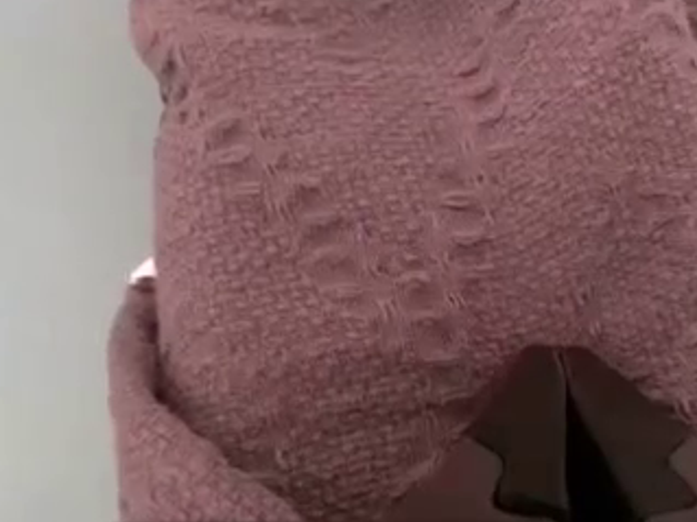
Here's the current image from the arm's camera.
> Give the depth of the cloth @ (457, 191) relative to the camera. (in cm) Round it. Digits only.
11
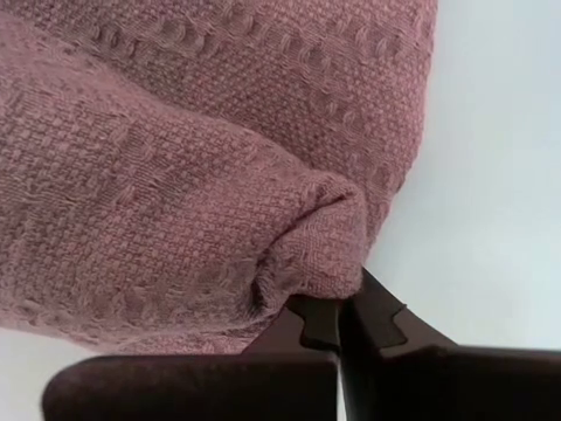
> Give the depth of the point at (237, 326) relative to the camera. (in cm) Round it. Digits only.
11
